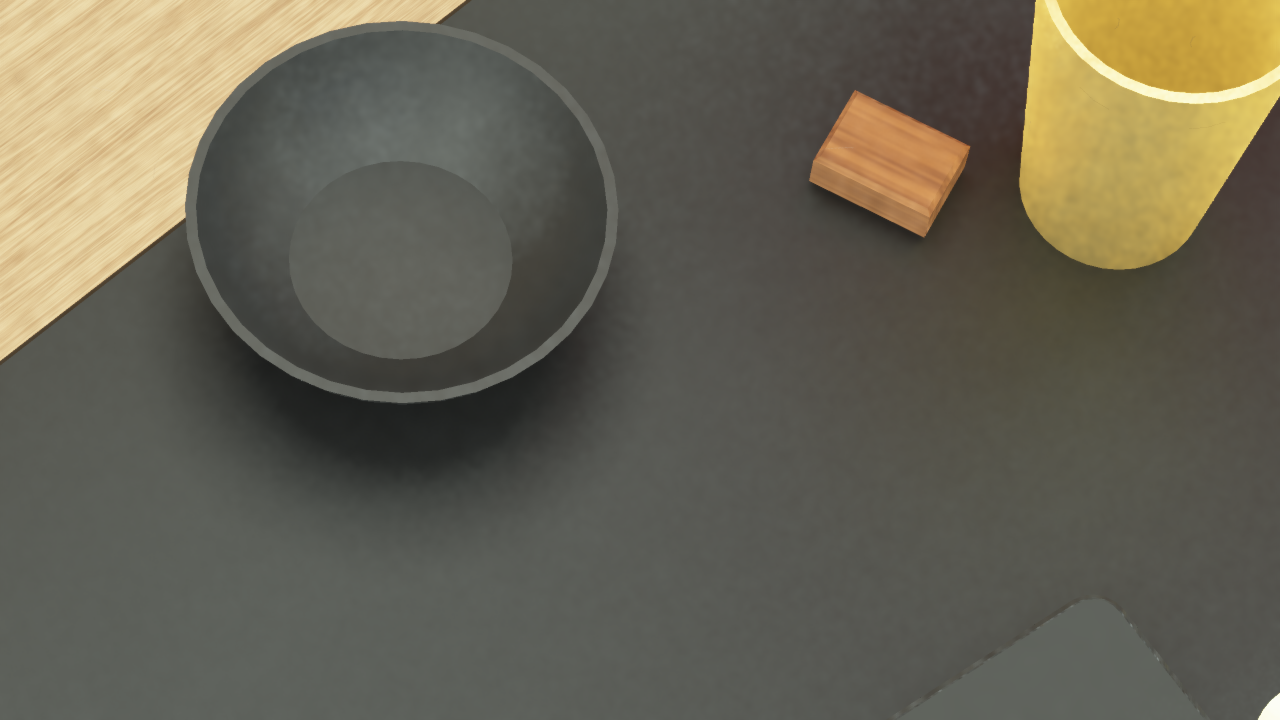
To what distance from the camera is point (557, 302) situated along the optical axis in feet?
3.780

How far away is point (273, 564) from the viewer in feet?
3.718

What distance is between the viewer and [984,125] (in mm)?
1207

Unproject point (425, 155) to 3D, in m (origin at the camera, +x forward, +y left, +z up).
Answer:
(1.185, 0.060, 0.057)

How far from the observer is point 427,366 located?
3.787ft

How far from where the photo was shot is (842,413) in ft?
3.818

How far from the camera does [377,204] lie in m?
1.178

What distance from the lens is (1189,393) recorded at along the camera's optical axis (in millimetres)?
1173

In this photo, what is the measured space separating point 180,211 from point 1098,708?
67.7 cm

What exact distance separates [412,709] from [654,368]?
121 millimetres

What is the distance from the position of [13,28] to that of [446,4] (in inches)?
12.01

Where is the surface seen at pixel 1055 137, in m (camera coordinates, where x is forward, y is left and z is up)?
(1.136, -0.111, 0.060)

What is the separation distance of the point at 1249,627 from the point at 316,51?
0.982ft

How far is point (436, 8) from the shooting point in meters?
1.749
